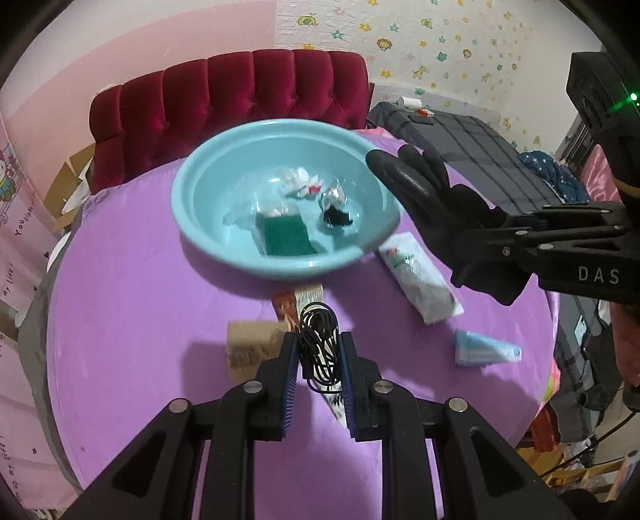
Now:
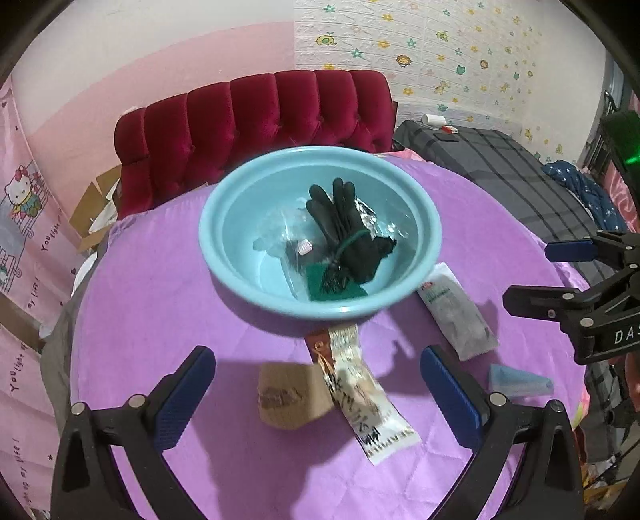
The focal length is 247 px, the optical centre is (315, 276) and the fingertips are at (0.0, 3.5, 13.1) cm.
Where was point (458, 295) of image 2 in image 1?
[423, 261]
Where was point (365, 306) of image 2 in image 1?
[327, 261]
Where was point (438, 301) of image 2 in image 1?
[403, 267]
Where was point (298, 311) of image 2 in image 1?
[264, 266]
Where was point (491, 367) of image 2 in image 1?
[457, 332]
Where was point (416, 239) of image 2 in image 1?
[380, 204]
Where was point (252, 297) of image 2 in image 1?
[219, 253]
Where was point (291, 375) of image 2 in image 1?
[258, 332]
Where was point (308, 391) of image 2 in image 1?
[274, 348]
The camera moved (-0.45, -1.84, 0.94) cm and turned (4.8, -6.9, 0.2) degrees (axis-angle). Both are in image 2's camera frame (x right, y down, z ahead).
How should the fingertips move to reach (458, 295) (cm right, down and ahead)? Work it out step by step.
Match in image 1: (423, 261)
Lens distortion: too large to triangulate
Depth by eye ≈ 26.8 cm
Right of the camera ≈ 17.8 cm
Down from the camera ≈ 2.3 cm
From the fingertips = (right, down, depth) − fingertips = (17.8, 2.3, 26.8) − (0.0, 3.5, 13.1) = (17.8, -1.2, 13.7) cm
Between the fingers? no
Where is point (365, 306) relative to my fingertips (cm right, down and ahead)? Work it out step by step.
Match in image 1: (327, 261)
Lens distortion: too large to triangulate
Depth by eye ≈ 18.5 cm
Right of the camera = (x − centre x) × depth / focal length = (365 − 315) × 18.5 / 247 = 3.7 cm
Down from the camera = (y − centre y) × depth / focal length = (306 − 276) × 18.5 / 247 = 2.2 cm
From the fingertips = (right, down, depth) − fingertips = (3.7, 2.2, 18.5) − (0.0, 3.5, 13.1) = (3.7, -1.3, 5.4) cm
Between the fingers? no
